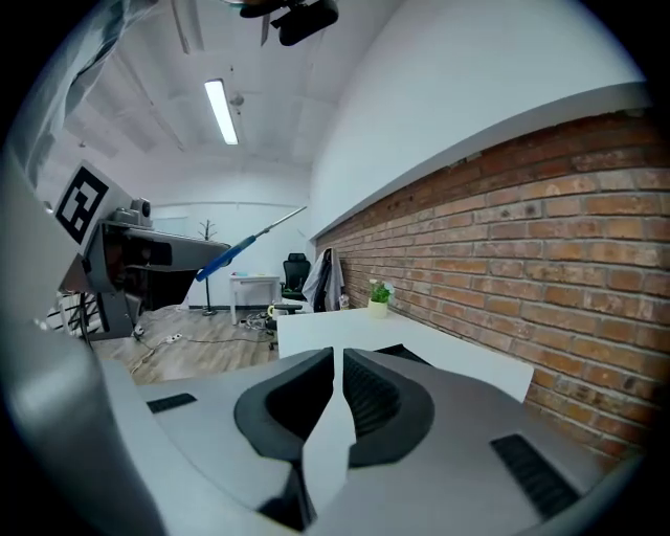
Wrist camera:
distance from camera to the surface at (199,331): 1.87 metres
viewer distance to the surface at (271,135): 2.29 metres
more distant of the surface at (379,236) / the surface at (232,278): the surface at (232,278)
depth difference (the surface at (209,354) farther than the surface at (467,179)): 0.92 metres
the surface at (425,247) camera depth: 0.70 metres
